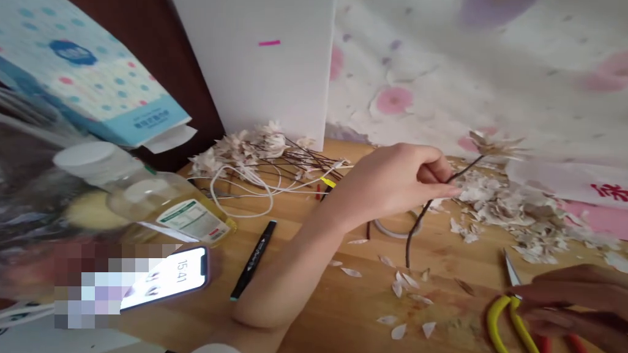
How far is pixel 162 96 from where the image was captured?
325mm

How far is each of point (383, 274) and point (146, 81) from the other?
52.2cm

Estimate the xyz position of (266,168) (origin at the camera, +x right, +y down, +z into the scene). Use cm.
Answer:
(-11.3, -2.4, 47.8)

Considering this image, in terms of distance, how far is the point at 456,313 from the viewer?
0.25 metres

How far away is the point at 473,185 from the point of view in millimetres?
393

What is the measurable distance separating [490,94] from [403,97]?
0.16m

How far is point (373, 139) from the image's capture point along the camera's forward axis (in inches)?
21.18

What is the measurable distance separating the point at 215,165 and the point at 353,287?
40.6cm

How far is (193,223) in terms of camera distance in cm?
25.9

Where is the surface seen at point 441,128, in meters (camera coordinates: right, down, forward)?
(0.315, -0.158, 0.461)

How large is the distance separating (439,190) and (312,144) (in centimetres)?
37.5

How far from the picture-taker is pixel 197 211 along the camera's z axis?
0.25 metres

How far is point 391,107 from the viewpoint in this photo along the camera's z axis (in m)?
0.45

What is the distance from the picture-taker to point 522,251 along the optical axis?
311mm

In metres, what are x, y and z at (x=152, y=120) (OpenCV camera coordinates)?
(-0.248, -0.114, 0.318)

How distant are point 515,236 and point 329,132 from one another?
512 millimetres

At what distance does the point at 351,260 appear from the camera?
1.010 feet
